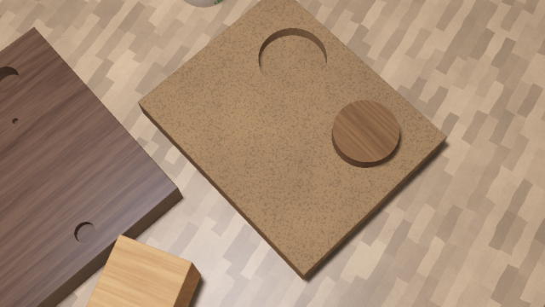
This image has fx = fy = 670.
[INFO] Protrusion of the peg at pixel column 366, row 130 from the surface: 0.013 metres
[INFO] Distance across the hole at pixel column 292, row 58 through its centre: 0.051 metres
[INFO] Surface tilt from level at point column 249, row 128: 0 deg
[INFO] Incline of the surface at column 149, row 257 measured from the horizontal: 0 deg
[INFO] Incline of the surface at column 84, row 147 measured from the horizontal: 0 deg
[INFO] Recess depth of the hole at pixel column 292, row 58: 0.011 metres
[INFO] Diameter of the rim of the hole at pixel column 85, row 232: 0.015 metres
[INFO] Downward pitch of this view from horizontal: 71 deg
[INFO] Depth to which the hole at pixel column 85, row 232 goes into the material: 0.007 metres
